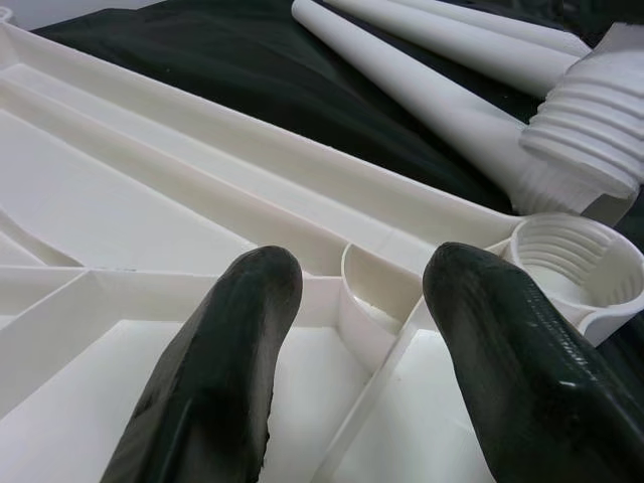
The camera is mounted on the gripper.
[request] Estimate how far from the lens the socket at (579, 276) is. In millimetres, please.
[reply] 181 millimetres.
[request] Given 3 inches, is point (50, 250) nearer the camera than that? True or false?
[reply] False.
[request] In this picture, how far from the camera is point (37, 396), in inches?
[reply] 5.4 inches.
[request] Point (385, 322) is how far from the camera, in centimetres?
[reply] 16.6 centimetres.
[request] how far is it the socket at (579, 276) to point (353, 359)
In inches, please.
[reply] 4.3 inches.
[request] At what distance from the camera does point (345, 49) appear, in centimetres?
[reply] 36.3 centimetres.
